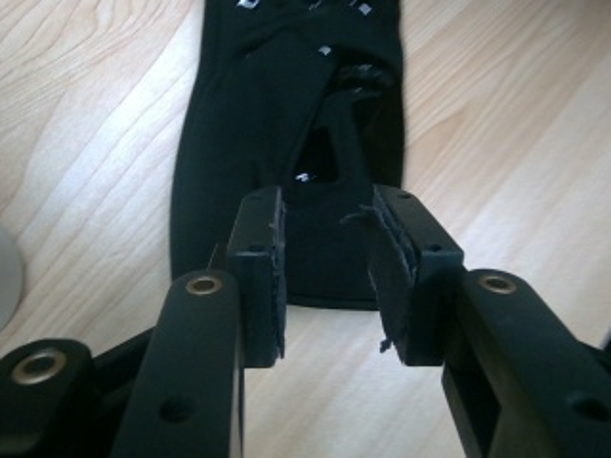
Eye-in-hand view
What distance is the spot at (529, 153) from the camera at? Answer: 0.214 meters
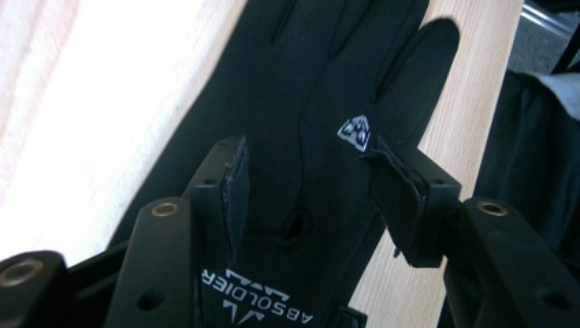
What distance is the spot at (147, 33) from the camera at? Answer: 0.146 meters
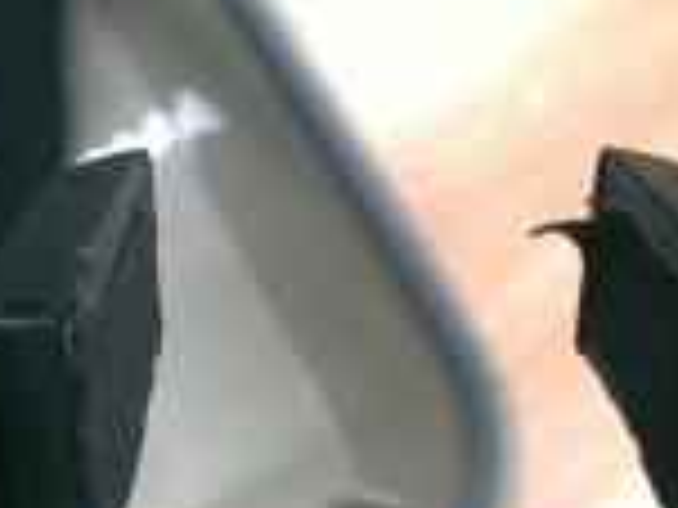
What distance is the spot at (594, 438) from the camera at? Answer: 0.261 meters
